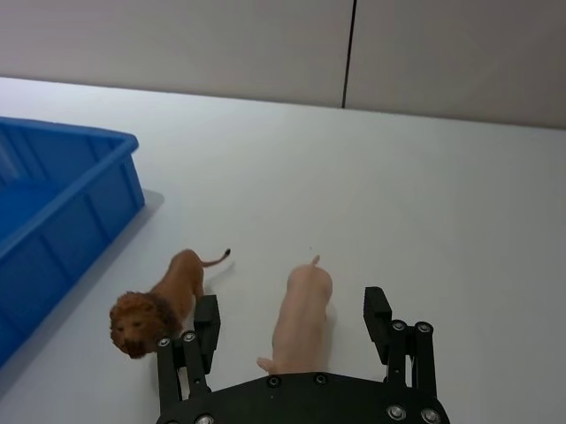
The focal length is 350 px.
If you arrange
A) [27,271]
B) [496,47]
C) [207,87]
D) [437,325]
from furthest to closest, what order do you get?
[207,87] > [496,47] > [437,325] > [27,271]

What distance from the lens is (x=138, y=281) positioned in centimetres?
28.1

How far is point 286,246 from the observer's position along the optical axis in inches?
12.25

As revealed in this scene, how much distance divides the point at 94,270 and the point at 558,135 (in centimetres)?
53.7

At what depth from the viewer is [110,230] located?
30.5 centimetres

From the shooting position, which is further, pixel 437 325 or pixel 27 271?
pixel 437 325

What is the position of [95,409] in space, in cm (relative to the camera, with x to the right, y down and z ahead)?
(-11.2, 11.9, 20.8)

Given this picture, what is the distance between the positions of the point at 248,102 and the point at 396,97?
214 mm

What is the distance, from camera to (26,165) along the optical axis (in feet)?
1.190

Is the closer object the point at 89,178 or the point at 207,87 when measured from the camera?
the point at 89,178

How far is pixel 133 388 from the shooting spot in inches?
8.56

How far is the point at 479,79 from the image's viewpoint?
0.450m

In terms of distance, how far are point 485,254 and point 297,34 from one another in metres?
0.359

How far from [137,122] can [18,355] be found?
1.109ft

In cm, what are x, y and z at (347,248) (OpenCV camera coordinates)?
(5.9, 3.2, 30.9)

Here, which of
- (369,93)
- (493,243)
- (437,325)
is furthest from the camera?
(369,93)

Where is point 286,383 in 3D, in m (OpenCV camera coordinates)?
(0.002, 0.054, 0.110)

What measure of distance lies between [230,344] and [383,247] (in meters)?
0.155

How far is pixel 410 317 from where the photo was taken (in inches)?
10.04

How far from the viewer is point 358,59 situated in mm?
470

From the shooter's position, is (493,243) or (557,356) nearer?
(557,356)

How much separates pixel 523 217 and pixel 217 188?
0.306 meters

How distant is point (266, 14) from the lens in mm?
459
